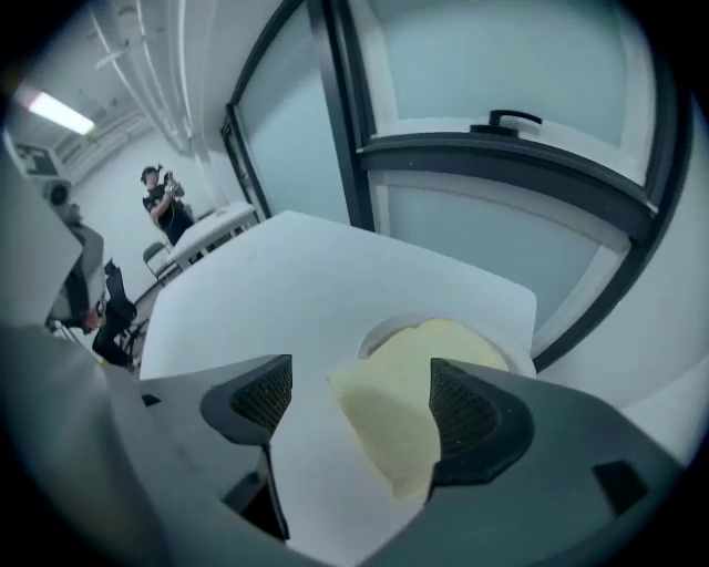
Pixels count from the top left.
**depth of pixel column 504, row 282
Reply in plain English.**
From the viewpoint of this photo, pixel column 504, row 282 is 199mm away.

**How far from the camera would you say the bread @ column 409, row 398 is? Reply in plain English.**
The bread @ column 409, row 398 has a depth from the camera of 126mm.

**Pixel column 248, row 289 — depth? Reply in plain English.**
From the lens, pixel column 248, row 289 is about 295mm away.

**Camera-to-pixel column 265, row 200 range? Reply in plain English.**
The distance from the camera to pixel column 265, row 200 is 1844mm.

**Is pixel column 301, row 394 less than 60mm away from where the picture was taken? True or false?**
False

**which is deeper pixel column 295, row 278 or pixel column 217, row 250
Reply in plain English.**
Of the pair pixel column 295, row 278 and pixel column 217, row 250, the one farther out is pixel column 217, row 250.

